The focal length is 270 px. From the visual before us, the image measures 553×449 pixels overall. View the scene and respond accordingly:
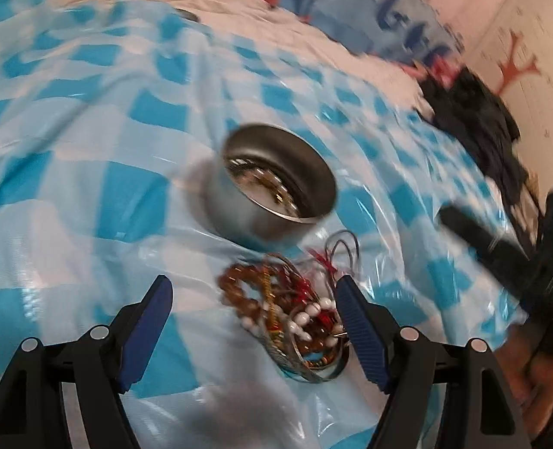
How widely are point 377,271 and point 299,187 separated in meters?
0.112

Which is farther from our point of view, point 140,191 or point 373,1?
point 373,1

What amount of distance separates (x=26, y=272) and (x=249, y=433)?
15.1cm

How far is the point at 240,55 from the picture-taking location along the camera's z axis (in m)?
0.449

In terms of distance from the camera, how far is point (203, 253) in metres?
0.177

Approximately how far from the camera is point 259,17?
649 millimetres

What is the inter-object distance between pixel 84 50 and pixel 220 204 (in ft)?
0.878

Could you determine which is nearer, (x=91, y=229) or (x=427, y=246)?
(x=91, y=229)

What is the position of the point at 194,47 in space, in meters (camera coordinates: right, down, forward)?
(-0.106, -0.238, 0.288)

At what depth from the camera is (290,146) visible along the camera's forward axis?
9.12 inches

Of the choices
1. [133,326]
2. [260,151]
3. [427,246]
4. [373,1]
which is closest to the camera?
[133,326]

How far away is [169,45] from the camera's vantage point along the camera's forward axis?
28.9 centimetres

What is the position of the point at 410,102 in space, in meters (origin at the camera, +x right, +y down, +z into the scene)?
(0.524, -0.452, 0.847)

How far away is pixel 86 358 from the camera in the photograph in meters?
0.055

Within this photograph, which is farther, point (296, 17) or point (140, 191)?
point (296, 17)

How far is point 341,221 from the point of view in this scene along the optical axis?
25.7 centimetres

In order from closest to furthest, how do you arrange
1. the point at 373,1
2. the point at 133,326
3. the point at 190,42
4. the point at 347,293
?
the point at 133,326
the point at 347,293
the point at 190,42
the point at 373,1

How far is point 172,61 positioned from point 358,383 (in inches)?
15.60

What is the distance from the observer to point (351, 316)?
10.0 centimetres

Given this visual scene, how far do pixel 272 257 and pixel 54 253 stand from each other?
0.500ft

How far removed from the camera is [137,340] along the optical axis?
7.3 centimetres

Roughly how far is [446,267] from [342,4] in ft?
3.418

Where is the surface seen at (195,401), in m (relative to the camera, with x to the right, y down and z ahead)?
(-0.037, 0.089, 0.107)
